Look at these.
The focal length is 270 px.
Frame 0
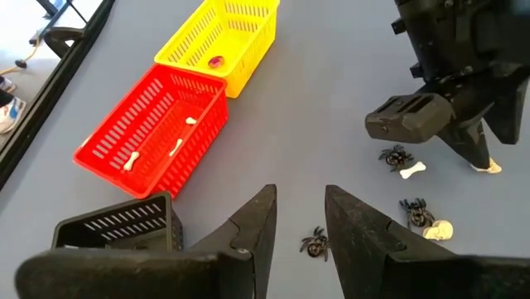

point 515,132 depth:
231 millimetres
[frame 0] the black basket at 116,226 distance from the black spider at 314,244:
194 millimetres
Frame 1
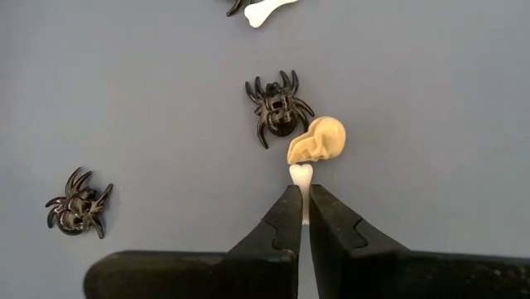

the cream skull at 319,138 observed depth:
100 millimetres
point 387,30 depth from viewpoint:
112 millimetres
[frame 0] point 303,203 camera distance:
272 millimetres
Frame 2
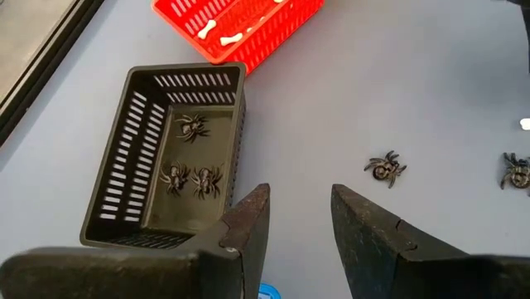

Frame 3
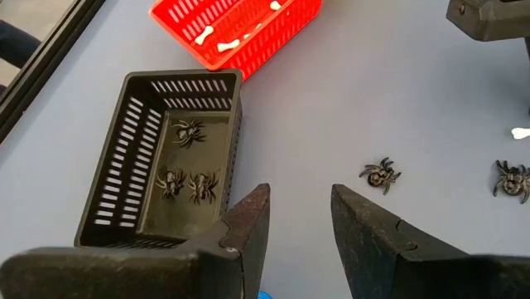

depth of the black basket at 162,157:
270 millimetres
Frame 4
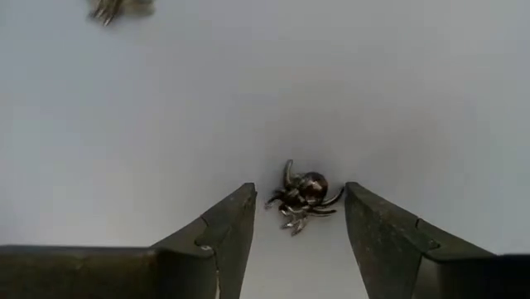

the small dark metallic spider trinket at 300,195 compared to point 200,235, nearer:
Point 200,235
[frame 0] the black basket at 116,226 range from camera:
263 millimetres
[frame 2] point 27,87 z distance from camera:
336 millimetres
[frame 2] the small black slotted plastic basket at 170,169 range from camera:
263 millimetres
